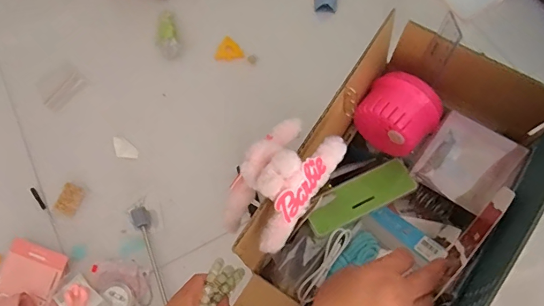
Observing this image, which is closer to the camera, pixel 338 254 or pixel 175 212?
pixel 338 254

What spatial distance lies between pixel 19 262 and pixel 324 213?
1.488 feet

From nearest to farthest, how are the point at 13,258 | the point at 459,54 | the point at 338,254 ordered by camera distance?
the point at 459,54, the point at 338,254, the point at 13,258

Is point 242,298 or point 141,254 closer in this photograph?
point 242,298

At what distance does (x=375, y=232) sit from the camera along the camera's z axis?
491 millimetres

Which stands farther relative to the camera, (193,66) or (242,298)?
(193,66)

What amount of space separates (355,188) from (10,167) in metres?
2.092

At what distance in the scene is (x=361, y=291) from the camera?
1.141 feet

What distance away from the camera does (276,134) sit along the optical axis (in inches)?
14.84

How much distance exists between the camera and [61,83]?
69.9cm

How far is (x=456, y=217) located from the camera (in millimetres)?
497

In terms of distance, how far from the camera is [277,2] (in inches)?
30.73

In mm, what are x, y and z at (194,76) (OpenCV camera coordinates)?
(-136, -133, 721)

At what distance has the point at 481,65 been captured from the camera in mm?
403

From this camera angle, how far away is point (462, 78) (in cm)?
42.5

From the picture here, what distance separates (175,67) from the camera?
0.723 m

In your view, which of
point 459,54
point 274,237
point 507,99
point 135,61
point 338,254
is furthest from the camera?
point 135,61

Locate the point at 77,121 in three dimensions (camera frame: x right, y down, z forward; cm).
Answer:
(-32.8, -5.3, 68.6)

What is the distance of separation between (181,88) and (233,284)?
0.395m

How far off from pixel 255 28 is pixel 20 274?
556mm

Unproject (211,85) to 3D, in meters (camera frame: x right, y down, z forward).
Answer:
(-0.106, -0.116, 0.721)

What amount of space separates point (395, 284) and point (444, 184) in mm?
216

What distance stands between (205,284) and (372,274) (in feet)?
0.555
